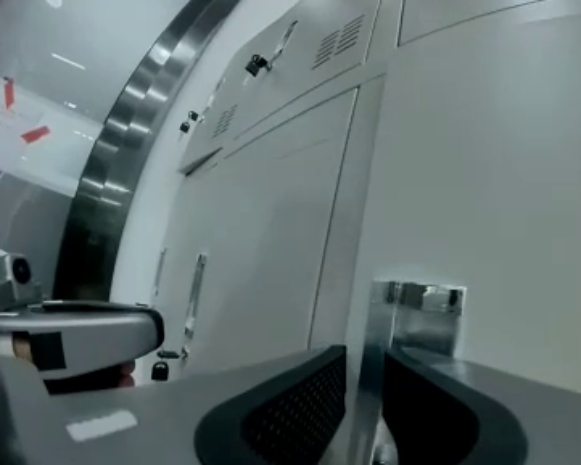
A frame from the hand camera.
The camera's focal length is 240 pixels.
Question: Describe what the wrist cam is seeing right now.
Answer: The view is tilted and shows pale metal cabinet or locker doors with vents, metal handles and small dark padlocks. Two dark-padded gripper fingers are in the foreground around a shiny metal fitting on a door. Another grey device with a camera-like lens is at the left edge, and there's a glossy surface with red marks at upper left.

Question: What's the length of the vector from point (324, 329) to the handle seen at (411, 301)? Tell me briefly.
Answer: Around 5.5cm, point to point.

Question: What's the z-distance of the handle seen at (411, 301) from the camera? Tell me briefly.
Answer: The depth is 9.8cm.

Question: How far away does point (324, 329) sit from the point where this was shot? Tell me briefly.
Answer: About 13.3cm from the camera.

Question: What's the 3D distance point (507, 353) to point (350, 45)? Tell me briefly.
Answer: 28.1cm or so.

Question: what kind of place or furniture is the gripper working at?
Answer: Pale metal lockers or cabinets, indoors

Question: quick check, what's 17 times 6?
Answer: 102

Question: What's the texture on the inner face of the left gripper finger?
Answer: It's a black pad covered in a grid of small dots.

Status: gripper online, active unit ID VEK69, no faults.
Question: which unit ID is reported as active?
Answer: VEK69

